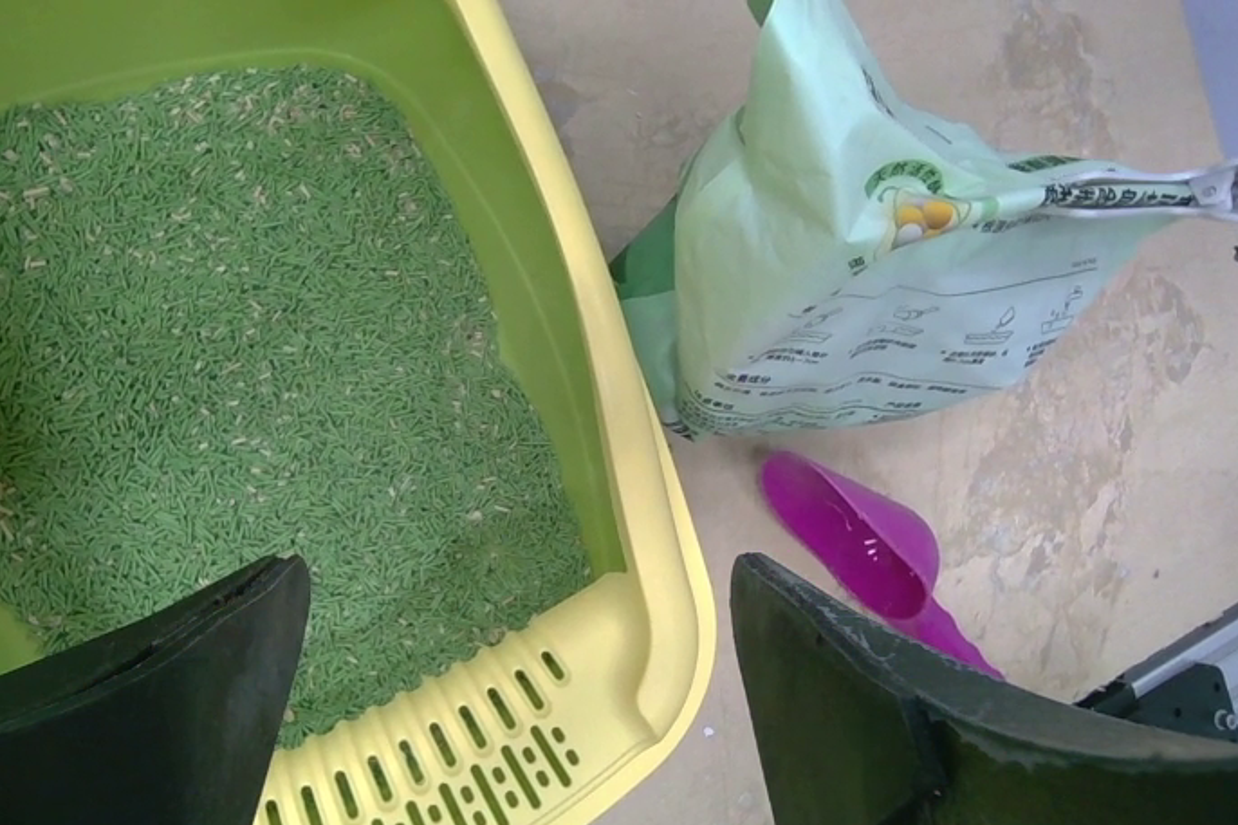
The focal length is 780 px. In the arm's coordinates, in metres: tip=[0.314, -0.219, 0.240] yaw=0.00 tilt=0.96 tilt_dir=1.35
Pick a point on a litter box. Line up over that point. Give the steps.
Litter box: at (473, 771)
Going straight down, the gripper lands at: (394, 540)
Offset right in the image ≈ 0.023 m
Offset up in the image ≈ -0.080 m
Image right, in the arm's axes = (cos(yaw), sin(yaw)) = (cos(0.00), sin(0.00)) = (1.000, 0.000)
Image up, in the arm's axes = (-sin(yaw), cos(yaw)) = (0.000, 1.000)
Move = offset right × image right + offset up × image up = 0.023 × (1.000, 0.000) + (-0.080) × (0.000, 1.000) = (0.023, -0.080) m
Target = tip + move = (0.314, -0.219) + (0.023, -0.080) = (0.337, -0.299) m
Length of the move = √(0.023² + (-0.080)²) = 0.083 m
Lined up before the move (within 0.02 m)? 0.083 ≥ 0.02, so no
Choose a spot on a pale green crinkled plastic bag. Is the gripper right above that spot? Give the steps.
Pale green crinkled plastic bag: at (872, 260)
Going straight down, the gripper lands at: (394, 540)
Offset right in the image ≈ 0.116 m
Offset up in the image ≈ 0.086 m
Image right, in the arm's axes = (cos(yaw), sin(yaw)) = (cos(0.00), sin(0.00)) = (1.000, 0.000)
Image up, in the arm's axes = (-sin(yaw), cos(yaw)) = (0.000, 1.000)
Move = offset right × image right + offset up × image up = 0.116 × (1.000, 0.000) + 0.086 × (0.000, 1.000) = (0.116, 0.086) m
Target = tip + move = (0.314, -0.219) + (0.116, 0.086) = (0.430, -0.133) m
Length of the move = √(0.116² + 0.086²) = 0.144 m
Lined up (within 0.02 m)? 0.144 ≥ 0.02, so no
